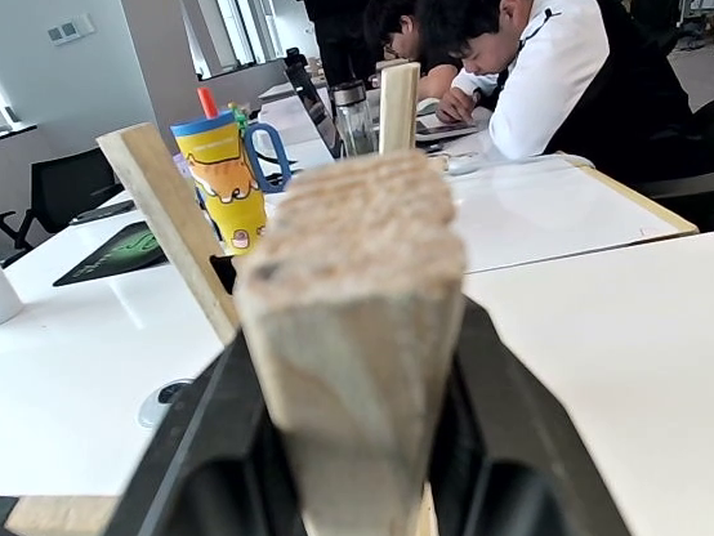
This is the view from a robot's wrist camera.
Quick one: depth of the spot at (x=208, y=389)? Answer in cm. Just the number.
6.3
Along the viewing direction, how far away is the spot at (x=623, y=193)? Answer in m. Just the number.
0.526
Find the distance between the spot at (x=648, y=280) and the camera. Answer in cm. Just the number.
36.8
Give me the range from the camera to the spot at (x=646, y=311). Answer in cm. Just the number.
33.5
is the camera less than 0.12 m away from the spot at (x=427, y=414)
yes
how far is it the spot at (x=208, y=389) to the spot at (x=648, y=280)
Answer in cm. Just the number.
42.6
